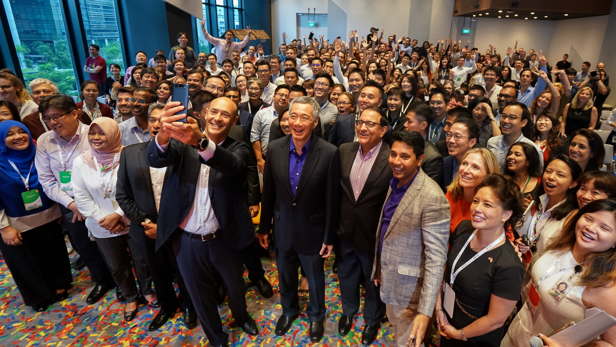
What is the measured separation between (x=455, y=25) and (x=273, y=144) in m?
18.4

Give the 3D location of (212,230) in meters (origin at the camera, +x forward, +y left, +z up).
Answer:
(2.19, 0.67, -0.40)

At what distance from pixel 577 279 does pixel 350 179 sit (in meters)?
1.38

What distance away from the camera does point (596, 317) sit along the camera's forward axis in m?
1.27

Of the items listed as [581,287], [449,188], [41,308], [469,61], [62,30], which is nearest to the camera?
[581,287]

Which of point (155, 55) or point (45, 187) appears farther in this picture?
point (155, 55)

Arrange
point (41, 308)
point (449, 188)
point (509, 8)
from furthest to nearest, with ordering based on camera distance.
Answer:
point (509, 8)
point (41, 308)
point (449, 188)

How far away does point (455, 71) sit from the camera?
28.0 ft

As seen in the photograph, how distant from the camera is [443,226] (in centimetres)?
179

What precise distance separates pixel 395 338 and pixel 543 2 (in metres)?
15.8

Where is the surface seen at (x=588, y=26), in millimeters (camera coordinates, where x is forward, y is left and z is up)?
(13133, -11705, 6113)

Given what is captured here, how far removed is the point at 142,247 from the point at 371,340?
79.5 inches

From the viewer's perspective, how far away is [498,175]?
175 centimetres

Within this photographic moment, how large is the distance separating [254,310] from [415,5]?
18021 millimetres

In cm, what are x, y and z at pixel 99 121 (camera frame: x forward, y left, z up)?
(240, 159, 40)

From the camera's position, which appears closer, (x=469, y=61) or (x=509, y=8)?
(x=469, y=61)

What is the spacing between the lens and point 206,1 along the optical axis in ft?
43.0

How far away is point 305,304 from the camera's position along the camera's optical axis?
304cm

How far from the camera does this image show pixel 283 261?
8.23ft

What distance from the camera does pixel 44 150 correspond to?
2.72 m

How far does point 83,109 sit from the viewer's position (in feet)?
13.7

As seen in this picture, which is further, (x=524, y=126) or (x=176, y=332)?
(x=524, y=126)

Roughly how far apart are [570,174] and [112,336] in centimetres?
386
